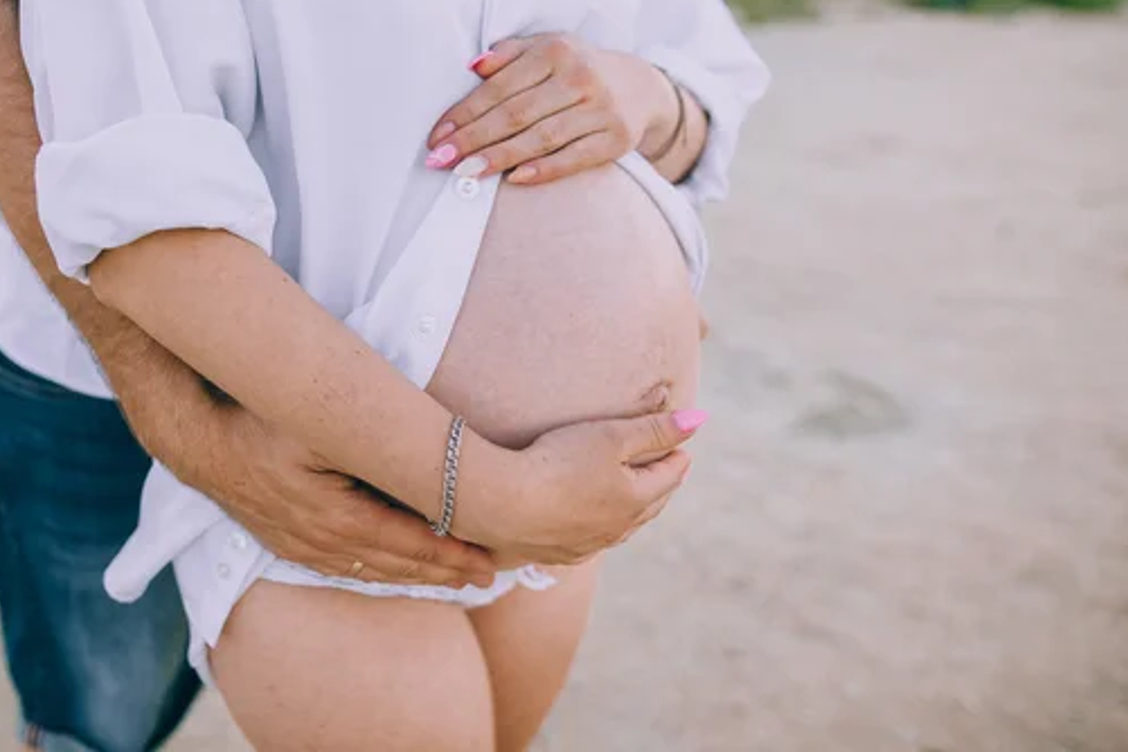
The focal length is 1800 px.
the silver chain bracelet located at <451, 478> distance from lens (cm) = 90.8
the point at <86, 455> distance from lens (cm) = 116.3
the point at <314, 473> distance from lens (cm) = 92.2
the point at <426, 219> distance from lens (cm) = 96.2
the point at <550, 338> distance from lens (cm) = 96.9
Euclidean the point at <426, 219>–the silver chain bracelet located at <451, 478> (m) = 0.144
